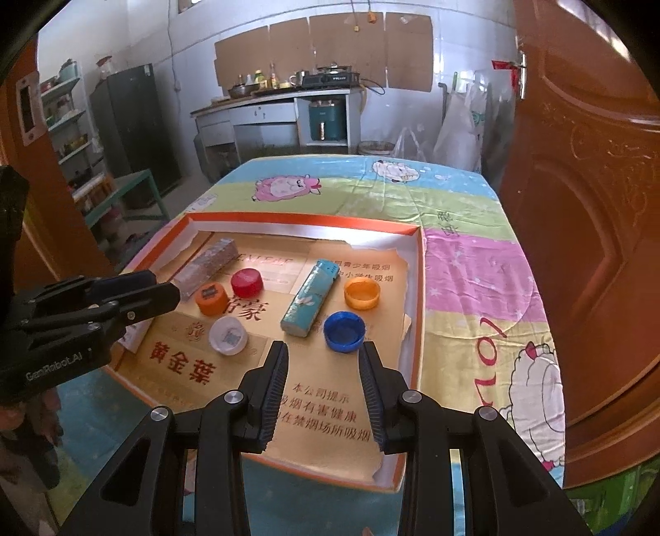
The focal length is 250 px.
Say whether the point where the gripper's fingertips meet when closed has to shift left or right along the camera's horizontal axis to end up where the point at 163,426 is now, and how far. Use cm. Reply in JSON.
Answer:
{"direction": "left", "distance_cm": 5.0}

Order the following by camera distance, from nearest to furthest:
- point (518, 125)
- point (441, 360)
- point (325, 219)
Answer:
point (441, 360) < point (325, 219) < point (518, 125)

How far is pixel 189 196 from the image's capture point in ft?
6.60

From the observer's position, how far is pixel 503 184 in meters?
0.73

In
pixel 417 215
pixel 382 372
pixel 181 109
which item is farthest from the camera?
pixel 181 109

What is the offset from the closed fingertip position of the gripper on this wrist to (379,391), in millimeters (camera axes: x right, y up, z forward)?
(18, -2, -46)

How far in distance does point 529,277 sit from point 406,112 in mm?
1814

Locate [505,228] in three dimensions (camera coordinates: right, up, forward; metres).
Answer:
(0.258, 0.078, 0.292)

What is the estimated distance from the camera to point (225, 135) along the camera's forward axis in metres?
1.55

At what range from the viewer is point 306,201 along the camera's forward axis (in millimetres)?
360

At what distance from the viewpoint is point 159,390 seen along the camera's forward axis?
16.8cm

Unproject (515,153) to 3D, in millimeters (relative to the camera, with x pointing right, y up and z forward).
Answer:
(650, 444, 607)

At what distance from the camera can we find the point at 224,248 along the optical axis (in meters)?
0.26

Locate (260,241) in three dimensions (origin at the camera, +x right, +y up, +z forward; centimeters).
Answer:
(-7.6, 4.8, 29.3)

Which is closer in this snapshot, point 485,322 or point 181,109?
point 485,322

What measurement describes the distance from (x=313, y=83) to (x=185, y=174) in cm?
197.9

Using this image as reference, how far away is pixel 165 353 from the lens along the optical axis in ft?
0.63

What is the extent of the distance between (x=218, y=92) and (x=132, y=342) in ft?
8.18

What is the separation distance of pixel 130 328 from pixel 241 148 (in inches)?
72.73

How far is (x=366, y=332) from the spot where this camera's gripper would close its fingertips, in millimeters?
72

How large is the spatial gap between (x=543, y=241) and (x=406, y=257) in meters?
0.56

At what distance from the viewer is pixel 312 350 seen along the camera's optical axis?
0.617ft

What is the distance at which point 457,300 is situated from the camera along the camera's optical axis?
21.4 cm

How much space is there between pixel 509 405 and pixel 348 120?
158.0cm

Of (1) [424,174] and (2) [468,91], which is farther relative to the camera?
(2) [468,91]

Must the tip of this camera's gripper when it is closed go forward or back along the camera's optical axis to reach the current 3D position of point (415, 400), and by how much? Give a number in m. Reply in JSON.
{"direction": "back", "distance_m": 0.055}

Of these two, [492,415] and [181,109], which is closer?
[492,415]
